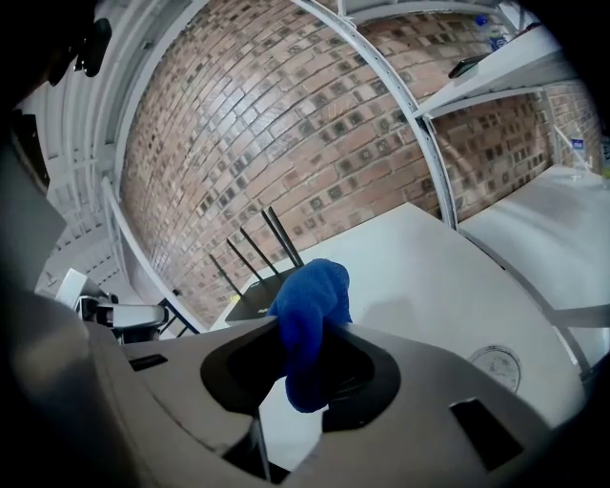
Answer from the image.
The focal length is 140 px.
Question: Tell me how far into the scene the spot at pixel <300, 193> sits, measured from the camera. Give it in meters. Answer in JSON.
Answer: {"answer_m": 0.530}

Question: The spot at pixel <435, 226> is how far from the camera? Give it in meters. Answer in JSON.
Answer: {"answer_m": 0.267}

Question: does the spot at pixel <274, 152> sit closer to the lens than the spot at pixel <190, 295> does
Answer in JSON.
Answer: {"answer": true}

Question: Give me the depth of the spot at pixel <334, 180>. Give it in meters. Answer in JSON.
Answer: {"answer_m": 0.481}

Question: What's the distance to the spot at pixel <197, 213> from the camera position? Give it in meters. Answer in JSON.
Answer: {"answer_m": 0.711}

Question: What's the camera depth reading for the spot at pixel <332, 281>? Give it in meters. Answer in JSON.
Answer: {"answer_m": 0.109}

